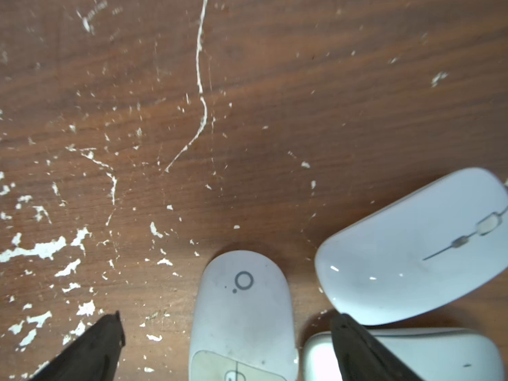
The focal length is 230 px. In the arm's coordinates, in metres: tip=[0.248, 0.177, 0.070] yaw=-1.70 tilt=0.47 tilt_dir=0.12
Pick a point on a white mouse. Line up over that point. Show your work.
White mouse: at (242, 347)
Where the gripper would land: (230, 296)
Offset right in the picture ~ 0.008 m
Offset up in the picture ~ -0.021 m
Picture right, in the arm's axes = (cos(yaw), sin(yaw)) = (cos(-1.70), sin(-1.70)) = (-0.129, -0.992)
Picture up, in the arm's axes = (-sin(yaw), cos(yaw)) = (0.992, -0.129)
Move = offset right * picture right + offset up * picture up = 0.008 * (-0.129, -0.992) + (-0.021) * (0.992, -0.129) = (-0.022, -0.005) m
Target = tip + move = (0.248, 0.177) + (-0.022, -0.005) = (0.226, 0.172) m
Length of the move = sqrt((-0.022)**2 + (-0.005)**2) = 0.023 m
Already lined up (within 0.02 m)? 0.023 >= 0.02, so no
